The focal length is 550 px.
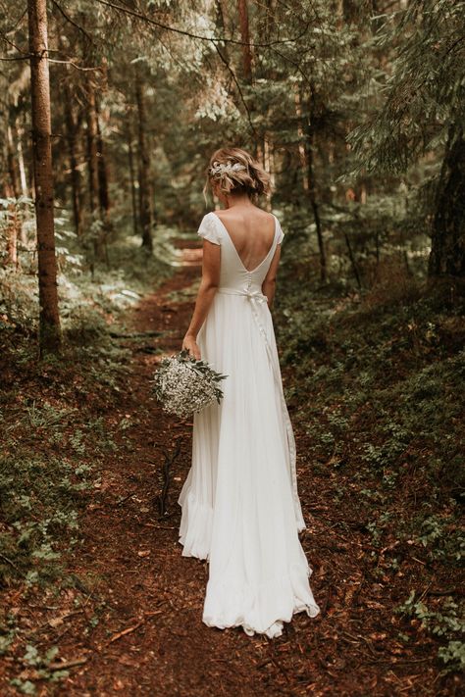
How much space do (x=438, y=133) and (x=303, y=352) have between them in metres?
3.88

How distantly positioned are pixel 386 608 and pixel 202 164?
21.1m

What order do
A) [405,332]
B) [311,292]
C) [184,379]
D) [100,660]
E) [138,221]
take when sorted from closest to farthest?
[100,660] → [184,379] → [405,332] → [311,292] → [138,221]

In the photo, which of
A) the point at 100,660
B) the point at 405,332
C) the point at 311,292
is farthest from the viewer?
the point at 311,292

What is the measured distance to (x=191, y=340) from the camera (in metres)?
4.48

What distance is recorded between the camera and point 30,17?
21.4 feet

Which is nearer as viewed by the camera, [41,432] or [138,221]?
[41,432]

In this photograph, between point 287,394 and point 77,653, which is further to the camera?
point 287,394

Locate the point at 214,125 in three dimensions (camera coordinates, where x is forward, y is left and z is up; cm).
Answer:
(1259, 42, 512)

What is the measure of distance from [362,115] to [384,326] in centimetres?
479

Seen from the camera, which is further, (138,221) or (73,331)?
(138,221)

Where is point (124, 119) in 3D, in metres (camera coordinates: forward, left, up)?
(20.19, 3.99, 8.45)

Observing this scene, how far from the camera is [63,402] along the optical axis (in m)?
6.57

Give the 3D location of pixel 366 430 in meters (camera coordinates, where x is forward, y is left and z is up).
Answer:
(6.36, -1.55, -0.96)

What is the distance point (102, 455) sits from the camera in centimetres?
586

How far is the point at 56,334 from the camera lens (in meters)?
7.18

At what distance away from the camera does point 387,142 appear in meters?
6.24

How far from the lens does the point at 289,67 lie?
8.84 meters

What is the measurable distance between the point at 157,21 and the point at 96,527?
22.1 feet

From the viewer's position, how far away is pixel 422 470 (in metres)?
5.19

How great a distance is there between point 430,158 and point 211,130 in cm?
1211

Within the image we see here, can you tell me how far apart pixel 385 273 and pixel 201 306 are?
718 cm

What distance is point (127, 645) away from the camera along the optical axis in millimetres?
3441
